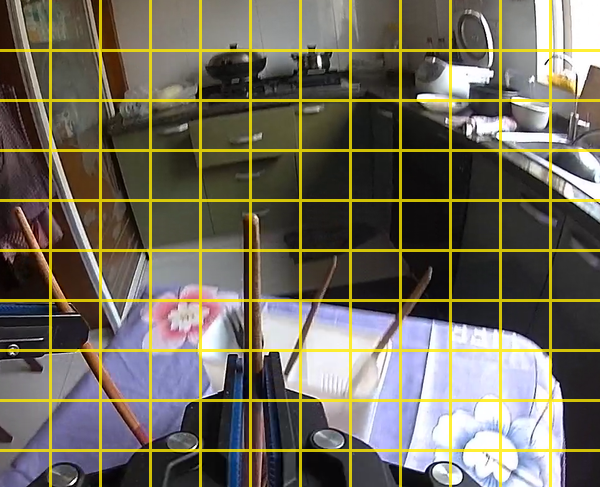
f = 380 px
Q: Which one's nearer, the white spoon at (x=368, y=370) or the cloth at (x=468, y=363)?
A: white spoon
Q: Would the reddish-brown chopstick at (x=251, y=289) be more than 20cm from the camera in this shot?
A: Nope
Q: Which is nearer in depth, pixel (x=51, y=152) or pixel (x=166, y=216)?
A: pixel (x=51, y=152)
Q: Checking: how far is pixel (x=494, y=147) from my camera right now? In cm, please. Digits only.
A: 94.5
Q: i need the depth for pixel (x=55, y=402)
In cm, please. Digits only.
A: 121.8
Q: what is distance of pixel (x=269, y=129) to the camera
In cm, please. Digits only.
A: 172.5
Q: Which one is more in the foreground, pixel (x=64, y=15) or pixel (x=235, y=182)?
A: pixel (x=64, y=15)
